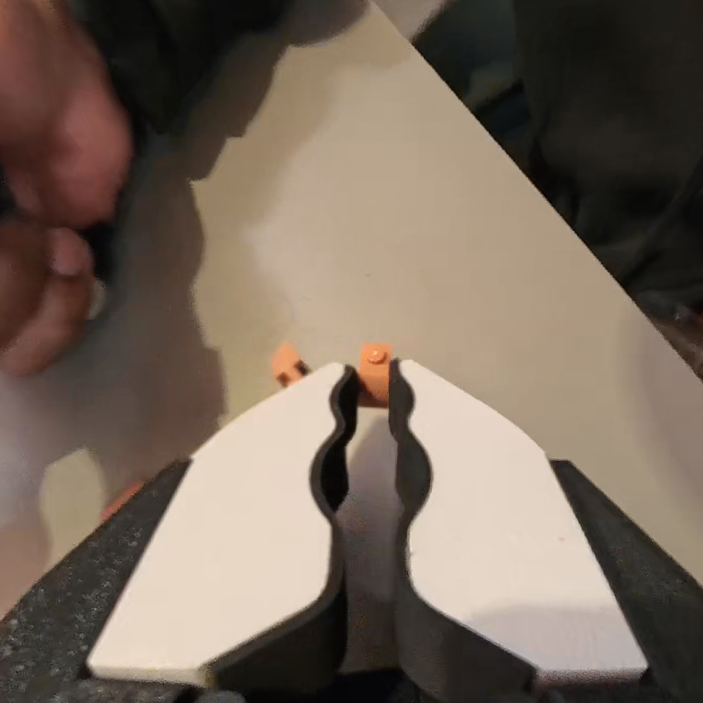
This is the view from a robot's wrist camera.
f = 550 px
<question>Tell me the distance from the camera to the spot at (642, 12).</question>
<answer>153 mm</answer>
<question>Give the depth of the spot at (472, 689) relative to the camera.</question>
<answer>63 mm</answer>
<question>I want to know how far the spot at (273, 54) is from the camera.</question>
<answer>242 mm</answer>
<question>How far apart are the spot at (215, 498) and the spot at (55, 295) in real space, point to point?</question>
<answer>106 mm</answer>
<question>Which is the far one, the spot at (561, 686) or the spot at (55, 295)?</question>
<answer>the spot at (55, 295)</answer>
<question>How far is it from the spot at (472, 689) over to the spot at (273, 54)?</question>
<answer>244 mm</answer>
<question>Estimate the distance from the camera to the spot at (215, 498).</question>
<answer>85 mm</answer>
